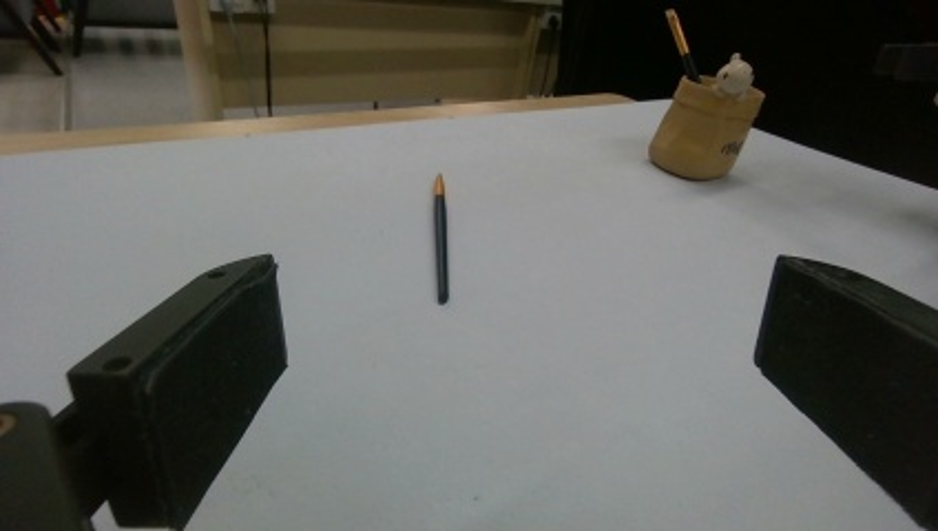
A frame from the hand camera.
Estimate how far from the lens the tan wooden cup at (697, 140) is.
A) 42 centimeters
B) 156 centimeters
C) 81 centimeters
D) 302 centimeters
A
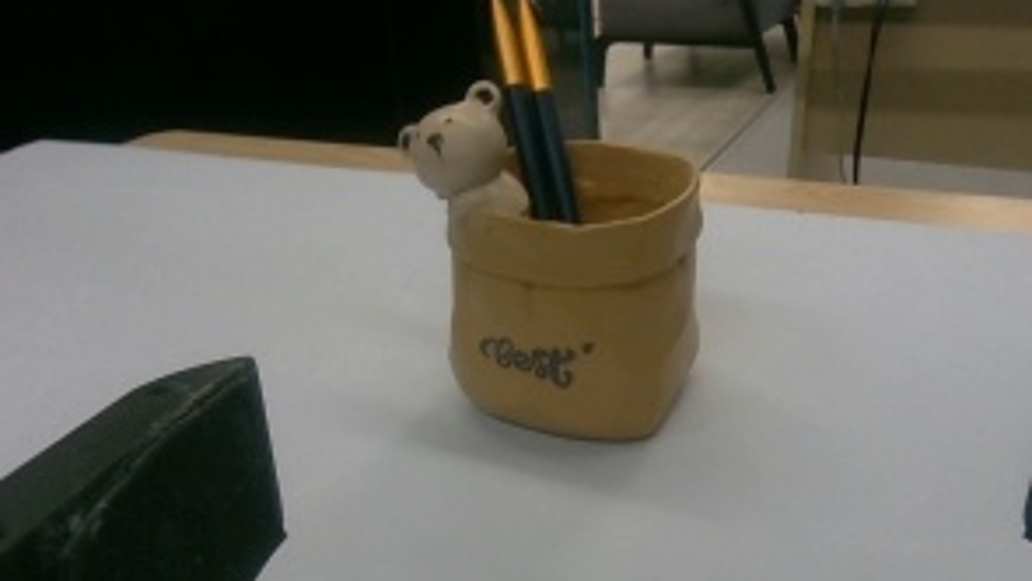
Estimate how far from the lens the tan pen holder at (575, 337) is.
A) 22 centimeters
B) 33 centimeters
A
